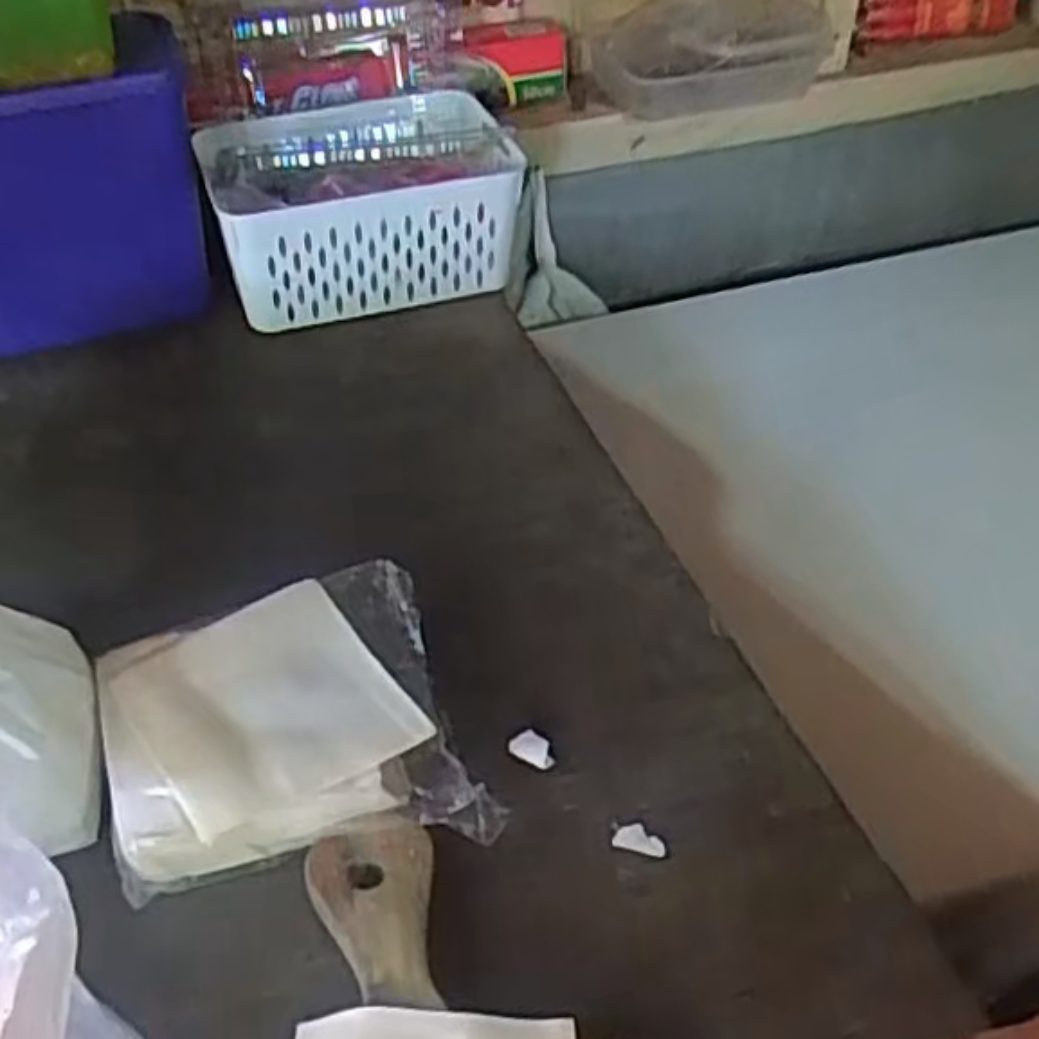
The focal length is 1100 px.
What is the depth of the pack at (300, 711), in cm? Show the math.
Edges: (116, 870), (499, 803)
True size ≈ 16.1 cm
Size in the image = √((499 − 116)² + (870 − 803)²) = 389 px
Depth = focal length × true size / size in the image = 1100 × 16.1 / 389 = 45.5 cm
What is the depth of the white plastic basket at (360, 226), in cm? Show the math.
Edges: (218, 229), (526, 174)
True size ≈ 21.8 cm
Size in the image = √((526 − 218)² + (229 − 174)²) = 313 px
Depth = focal length × true size / size in the image = 1100 × 21.8 / 313 = 76.6 cm
